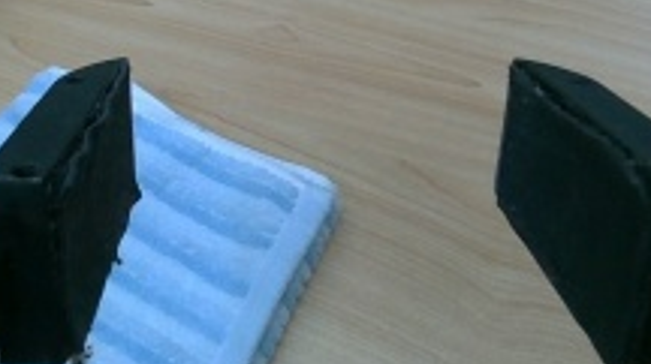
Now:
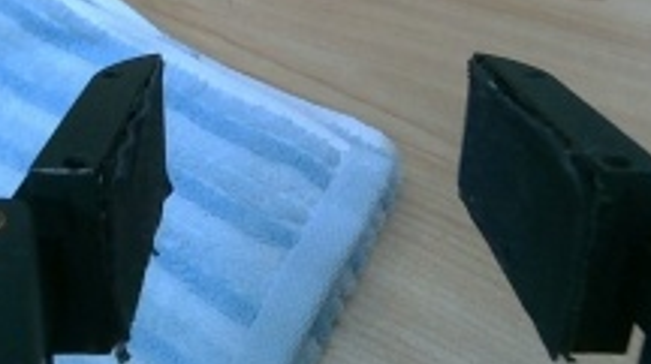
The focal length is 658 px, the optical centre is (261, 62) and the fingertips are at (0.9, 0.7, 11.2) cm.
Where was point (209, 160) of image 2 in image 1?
[213, 198]
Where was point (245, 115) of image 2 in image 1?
[237, 168]
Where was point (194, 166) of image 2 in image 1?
[202, 202]
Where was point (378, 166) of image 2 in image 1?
[324, 199]
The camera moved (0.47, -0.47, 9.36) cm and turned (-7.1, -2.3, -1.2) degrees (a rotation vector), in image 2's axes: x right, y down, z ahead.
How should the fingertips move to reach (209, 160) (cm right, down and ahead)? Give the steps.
Match in image 1: (213, 198)
Lens distortion: small
Without the rotation = (213, 198) rotated by (7.1, 2.3, 1.2) degrees = (238, 114)
Parallax in y = 114 - 160 = -46 px
Pixels from centre = 114 - 62 = 52 px
Depth = (focal length × move down - pixels from centre × move ahead) / parallax = (658 × (-0.47) - 52 × 9.36) / (-46) = (-309.26 - 486.72) / (-46) = -795.98 / (-46) = 17.3 cm
Right of the camera = (x - centre x) × depth / focal length = (209 - 261) × 17.3 / 658 = -1.4 cm
Down from the camera = (y - centre y) × depth / focal length = (160 - 62) × 17.3 / 658 = 2.6 cm
Offset = (right, down, depth) - fingertips = (-1.4, 2.6, 17.3) - (0.9, 0.7, 11.2) = (-2.3, 1.9, 6.1) cm
Between the fingers? no
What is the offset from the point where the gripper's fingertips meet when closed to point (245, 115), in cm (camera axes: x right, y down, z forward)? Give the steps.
Match in image 1: (237, 168)
Lens distortion: small
Without the rotation = (237, 168) rotated by (7.1, 2.3, 1.2) degrees = (262, 85)
Parallax in y = 85 - 115 = -30 px
Pixels from centre = 85 - 62 = 23 px
Depth = (focal length × move down - pixels from centre × move ahead) / parallax = (658 × (-0.47) - 23 × 9.36) / (-30) = (-309.26 - 215.28) / (-30) = -524.54 / (-30) = 17.5 cm
Right of the camera = (x - centre x) × depth / focal length = (245 - 261) × 17.5 / 658 = -0.4 cm
Down from the camera = (y - centre y) × depth / focal length = (115 - 62) × 17.5 / 658 = 1.4 cm
Offset = (right, down, depth) - fingertips = (-0.4, 1.4, 17.5) - (0.9, 0.7, 11.2) = (-1.3, 0.7, 6.3) cm
Between the fingers? no
